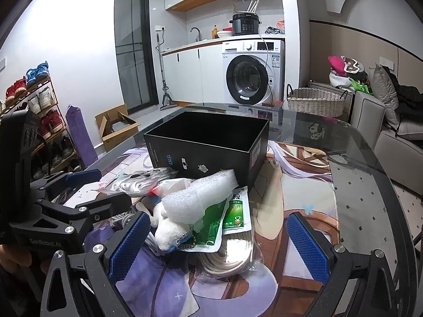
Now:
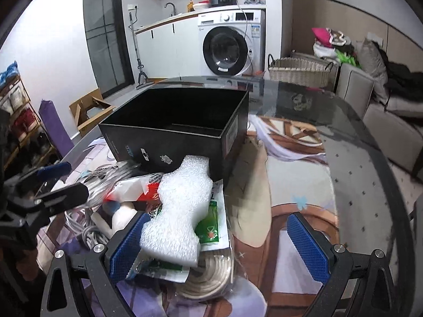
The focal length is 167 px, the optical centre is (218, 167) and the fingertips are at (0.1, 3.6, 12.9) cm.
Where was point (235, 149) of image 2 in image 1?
[257, 165]
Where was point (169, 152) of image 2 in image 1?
[205, 163]
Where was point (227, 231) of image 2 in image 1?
[250, 222]
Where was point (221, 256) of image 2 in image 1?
[243, 240]
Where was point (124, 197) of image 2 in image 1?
[168, 192]
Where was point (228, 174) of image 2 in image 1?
[251, 184]
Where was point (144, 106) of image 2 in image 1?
[183, 125]
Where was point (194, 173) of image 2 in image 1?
[226, 178]
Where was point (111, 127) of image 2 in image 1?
[155, 138]
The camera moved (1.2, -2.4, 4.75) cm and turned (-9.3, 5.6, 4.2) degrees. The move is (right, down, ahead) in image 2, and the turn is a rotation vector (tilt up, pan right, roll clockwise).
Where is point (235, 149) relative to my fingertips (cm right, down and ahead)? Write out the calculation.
Match in image 1: (257, 165)
Lens distortion: small
With the camera's turn undone = (257, 165) rotated by (9.3, -5.6, -4.2) degrees = (239, 136)
Disparity in y = 136 - 149 = -13 px
Pixels from centre = 136 - 167 = -31 px
Depth = (focal length * move down - pixels from centre * move ahead) / disparity = (167 * (-2.4) - (-31) * 4.75) / (-13) = (-400.8 - (-147.25)) / (-13) = -253.55 / (-13) = 19.5 cm
Right of the camera = (x - centre x) * depth / focal length = (235 - 218) * 19.5 / 167 = 2.0 cm
Down from the camera = (y - centre y) * depth / focal length = (149 - 167) * 19.5 / 167 = -2.1 cm
From the fingertips = (right, down, depth) - fingertips = (2.0, -2.1, 19.5) - (0.1, 3.6, 12.9) = (1.9, -5.7, 6.6) cm
Is that point where the fingertips would close? no
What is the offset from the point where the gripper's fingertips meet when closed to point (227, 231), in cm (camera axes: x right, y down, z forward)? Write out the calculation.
Match in image 1: (250, 222)
Lens distortion: small
With the camera's turn undone = (250, 222) rotated by (9.3, -5.6, -4.2) degrees = (235, 191)
Disparity in y = 191 - 231 = -40 px
Pixels from centre = 191 - 167 = 24 px
Depth = (focal length * move down - pixels from centre * move ahead) / disparity = (167 * (-2.4) - 24 * 4.75) / (-40) = (-400.8 - 114) / (-40) = -514.8 / (-40) = 12.9 cm
Right of the camera ~ 0.7 cm
Down from the camera ~ 5.2 cm
From the fingertips = (right, down, depth) - fingertips = (0.7, 5.2, 12.9) - (0.1, 3.6, 12.9) = (0.6, 1.6, 0.0) cm
Is that point where the fingertips would close? maybe
